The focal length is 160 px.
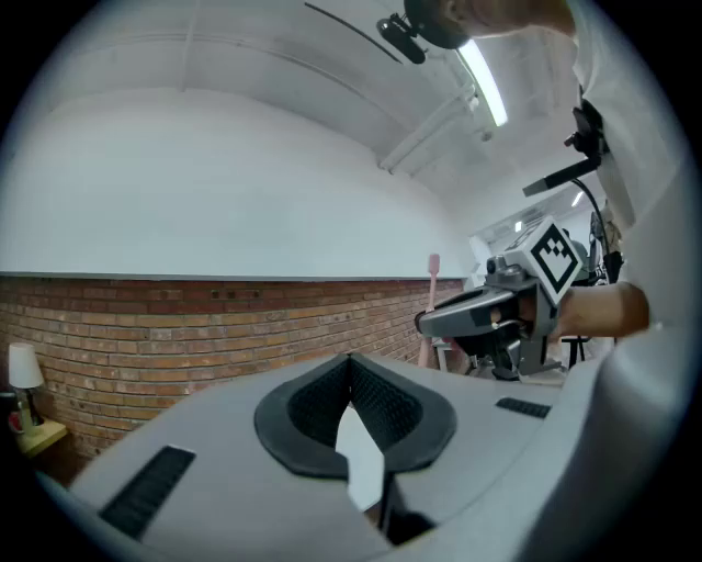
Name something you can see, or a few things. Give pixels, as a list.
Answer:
- toothbrush [431,307]

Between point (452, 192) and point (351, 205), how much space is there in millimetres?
2870

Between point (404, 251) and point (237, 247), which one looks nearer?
point (237, 247)

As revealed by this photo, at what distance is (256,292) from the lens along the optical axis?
29.43 inches

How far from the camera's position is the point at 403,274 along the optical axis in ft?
4.160

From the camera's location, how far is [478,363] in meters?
1.978

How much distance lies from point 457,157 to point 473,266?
1849 millimetres

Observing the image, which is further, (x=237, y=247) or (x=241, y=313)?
(x=241, y=313)

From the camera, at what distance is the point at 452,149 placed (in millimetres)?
1906

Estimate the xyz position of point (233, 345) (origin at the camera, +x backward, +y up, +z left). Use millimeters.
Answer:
(-621, -296, 521)

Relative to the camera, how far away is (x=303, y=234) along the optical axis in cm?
83.9

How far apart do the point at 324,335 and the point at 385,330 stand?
499mm

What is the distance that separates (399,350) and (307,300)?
82.1cm

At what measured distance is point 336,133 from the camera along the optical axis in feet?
4.480

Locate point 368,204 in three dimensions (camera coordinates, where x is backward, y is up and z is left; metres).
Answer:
(-1.266, 0.599, -0.144)

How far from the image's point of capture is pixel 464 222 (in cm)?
274.4

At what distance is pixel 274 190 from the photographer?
802 mm
